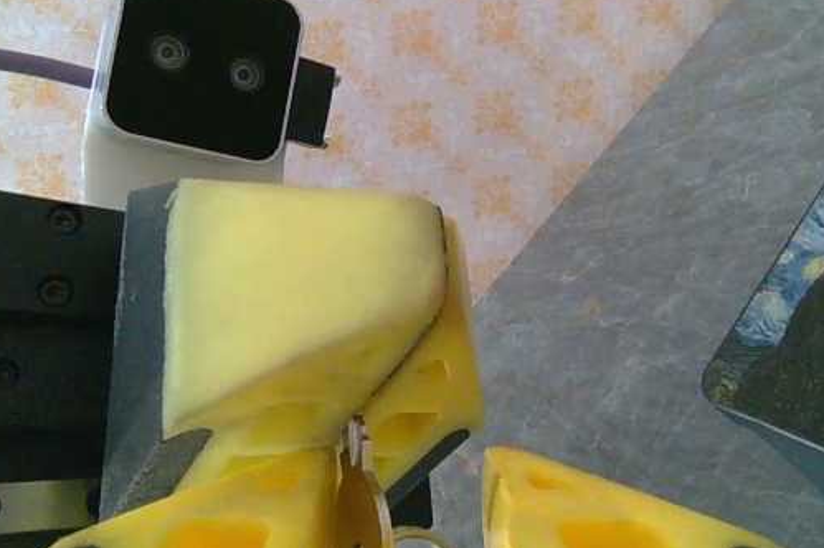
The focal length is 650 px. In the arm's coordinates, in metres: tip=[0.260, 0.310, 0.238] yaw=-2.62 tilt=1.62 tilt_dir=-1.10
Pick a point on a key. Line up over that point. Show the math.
Key: pixel (359, 505)
Going straight down, the gripper lands at: (413, 478)
Offset right in the image ≈ -0.006 m
Offset up in the image ≈ -0.006 m
Image right, in the arm's axes = (cos(yaw), sin(yaw)) = (cos(-2.62), sin(-2.62)) = (-0.867, -0.498)
Image up, in the arm's axes = (-sin(yaw), cos(yaw)) = (0.498, -0.867)
Move = offset right × image right + offset up × image up = -0.006 × (-0.867, -0.498) + (-0.006) × (0.498, -0.867) = (0.002, 0.008) m
Goal = tip + move = (0.260, 0.310) + (0.002, 0.008) = (0.262, 0.318) m
Distance to move = √(0.002² + 0.008²) = 0.008 m
Lined up before moving (within 0.02 m)? 0.008 < 0.02, so yes
